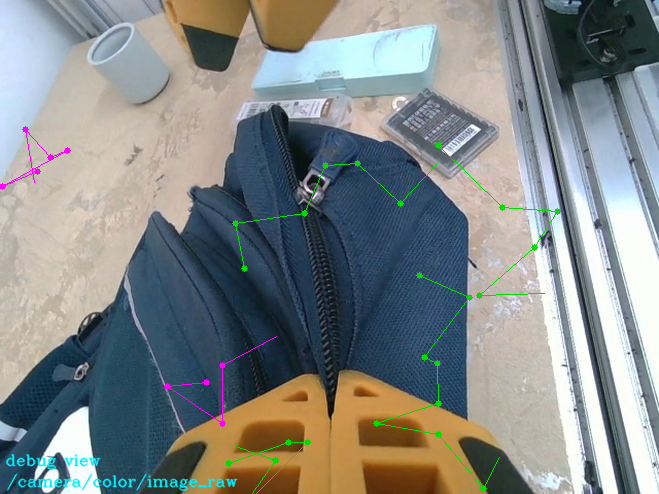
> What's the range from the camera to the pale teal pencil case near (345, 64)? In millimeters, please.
396 millimetres
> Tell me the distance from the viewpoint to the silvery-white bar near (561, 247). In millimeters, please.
274 millimetres
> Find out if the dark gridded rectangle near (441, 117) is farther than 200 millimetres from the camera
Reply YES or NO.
YES
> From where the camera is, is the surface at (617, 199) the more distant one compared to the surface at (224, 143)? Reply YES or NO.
NO
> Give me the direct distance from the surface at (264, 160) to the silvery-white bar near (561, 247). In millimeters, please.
235 millimetres
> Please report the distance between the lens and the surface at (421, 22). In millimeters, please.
427 millimetres
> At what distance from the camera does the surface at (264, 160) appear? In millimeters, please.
125 millimetres
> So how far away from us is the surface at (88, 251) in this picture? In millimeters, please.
454 millimetres
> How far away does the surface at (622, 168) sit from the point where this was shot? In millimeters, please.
282 millimetres
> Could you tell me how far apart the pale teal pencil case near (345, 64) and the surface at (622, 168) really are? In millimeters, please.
254 millimetres
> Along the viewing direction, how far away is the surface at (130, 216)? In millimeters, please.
455 millimetres
